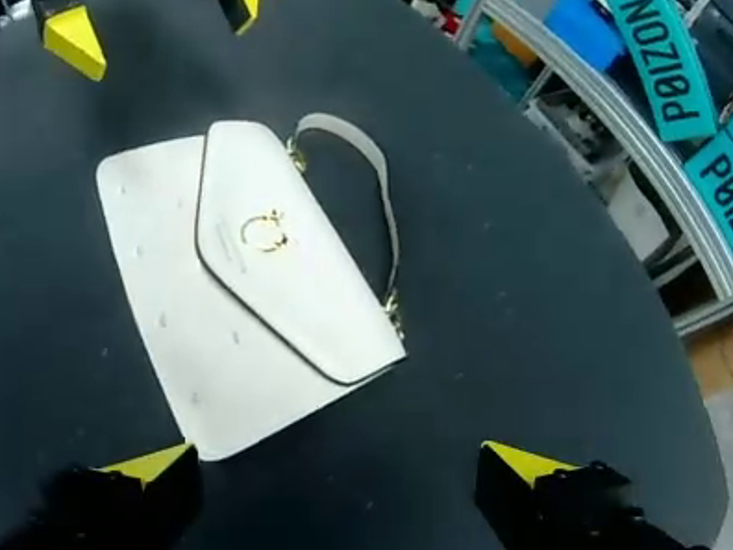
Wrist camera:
Find the real distance, not the image one, between pixel <171, 426> and the bag near <254, 280>. Round it. Tell me briefly.
Approximately 11 cm.
Estimate the distance between the camera and the bag near <254, 280>. Round it. Tell me briefly.
Approximately 21 cm.
Could you estimate how far pixel <113, 100> is from the camera? Round it. Tell me briefly.
Roughly 30 cm.
